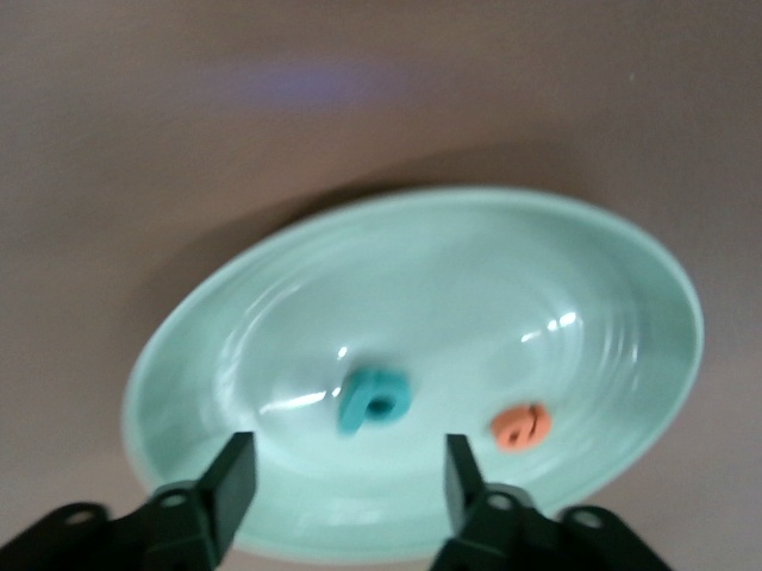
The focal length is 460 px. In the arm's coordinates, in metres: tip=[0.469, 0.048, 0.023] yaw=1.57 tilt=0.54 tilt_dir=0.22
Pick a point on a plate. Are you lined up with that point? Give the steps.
Plate: at (506, 297)
Where the gripper would land: (349, 416)
Gap right in the picture ≈ 0.057 m
Gap up in the picture ≈ 0.048 m
Picture right, in the arm's axes = (cos(yaw), sin(yaw)) = (cos(1.57), sin(1.57)) = (0.001, 1.000)
Picture up, in the arm's axes = (-sin(yaw), cos(yaw)) = (-1.000, 0.001)
Move = gap right * picture right + gap up * picture up = 0.057 * (0.001, 1.000) + 0.048 * (-1.000, 0.001) = (-0.048, 0.057) m
Goal = tip + move = (0.469, 0.048) + (-0.048, 0.057) = (0.421, 0.105) m
Distance to move = sqrt((-0.048)^2 + 0.057^2) = 0.075 m
Lined up (within 0.02 m)? 0.075 >= 0.02, so no
